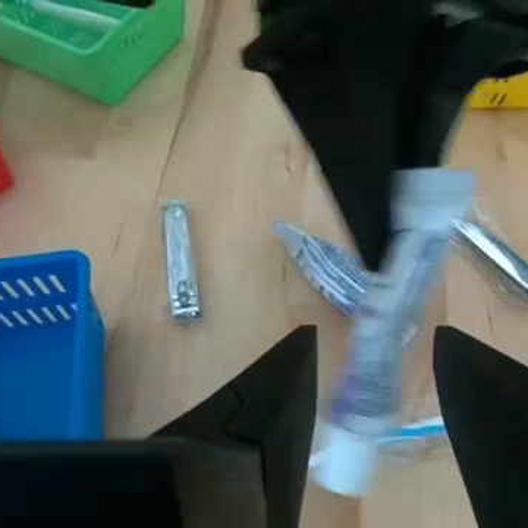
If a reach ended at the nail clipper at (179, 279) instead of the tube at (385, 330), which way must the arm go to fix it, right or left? right
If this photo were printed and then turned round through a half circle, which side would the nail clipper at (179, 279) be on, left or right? right
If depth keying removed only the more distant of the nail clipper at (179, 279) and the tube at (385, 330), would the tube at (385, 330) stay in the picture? yes
